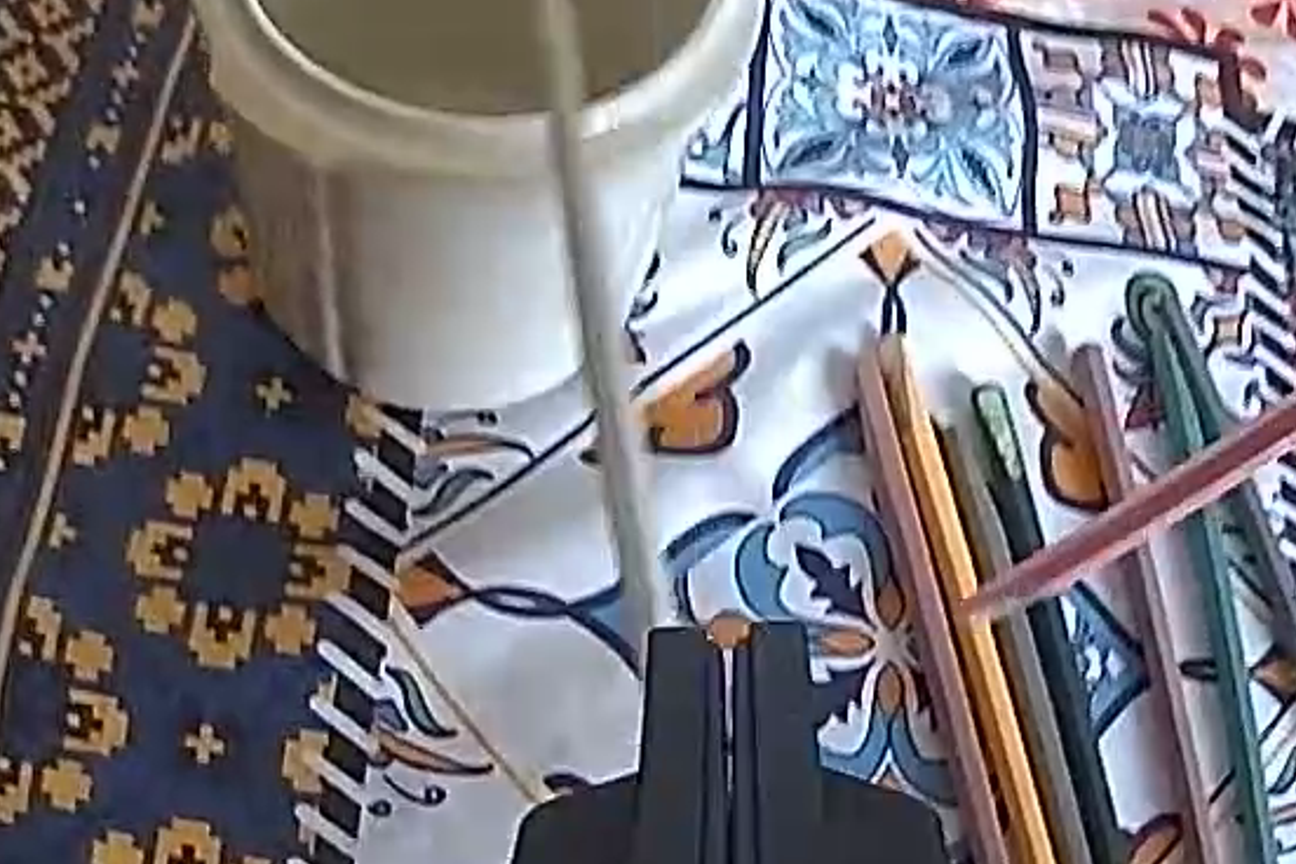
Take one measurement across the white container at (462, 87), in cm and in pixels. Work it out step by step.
Physical size ≈ 8.3 cm
Endpoints: (237, 140), (757, 19)
Size in the image = sqrt((757 - 237)^2 + (140 - 19)^2) = 534 px
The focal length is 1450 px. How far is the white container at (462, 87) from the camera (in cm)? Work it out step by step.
Distance = focal length * physical size / size in the image = 1450 * 8.3 / 534 = 22.5 cm
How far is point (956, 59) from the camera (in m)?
0.367
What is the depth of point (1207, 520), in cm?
30.8
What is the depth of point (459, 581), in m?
0.266
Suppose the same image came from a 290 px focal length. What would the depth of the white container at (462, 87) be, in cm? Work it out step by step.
Distance = focal length * physical size / size in the image = 290 * 8.3 / 534 = 4.5 cm
